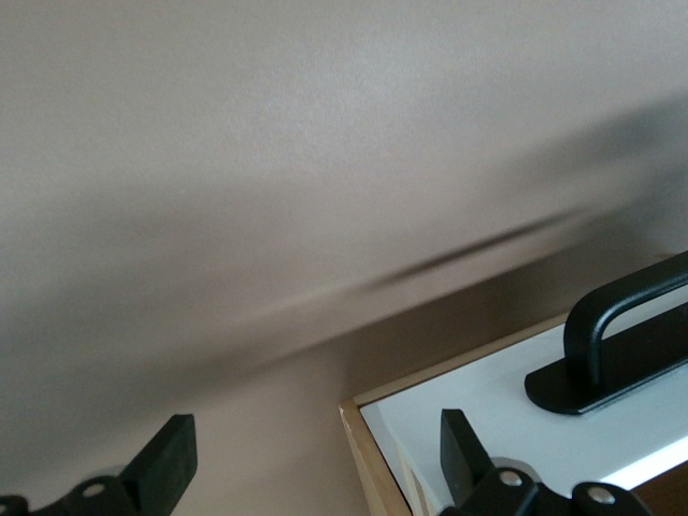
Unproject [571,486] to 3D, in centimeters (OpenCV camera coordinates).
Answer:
(10.8, 10.8, 19.9)

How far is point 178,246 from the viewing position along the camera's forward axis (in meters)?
0.26

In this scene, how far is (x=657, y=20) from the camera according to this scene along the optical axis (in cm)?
32.0

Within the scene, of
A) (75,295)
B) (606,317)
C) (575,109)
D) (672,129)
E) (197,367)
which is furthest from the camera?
(672,129)

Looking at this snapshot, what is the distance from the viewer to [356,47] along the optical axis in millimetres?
263

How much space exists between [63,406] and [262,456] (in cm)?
13.7

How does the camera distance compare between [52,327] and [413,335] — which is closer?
[52,327]

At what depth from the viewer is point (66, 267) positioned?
245 millimetres

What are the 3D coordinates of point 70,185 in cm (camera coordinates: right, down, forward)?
(-15.9, -4.4, 23.6)

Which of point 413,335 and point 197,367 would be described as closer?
point 197,367

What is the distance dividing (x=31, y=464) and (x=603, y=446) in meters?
0.34

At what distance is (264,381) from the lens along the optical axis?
11.68 inches

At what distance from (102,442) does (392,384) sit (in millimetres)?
205

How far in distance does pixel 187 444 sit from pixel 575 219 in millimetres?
328

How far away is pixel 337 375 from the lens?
31.2cm

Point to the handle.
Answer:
(624,334)

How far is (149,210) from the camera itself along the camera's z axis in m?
0.25

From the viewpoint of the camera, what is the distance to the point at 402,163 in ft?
0.95
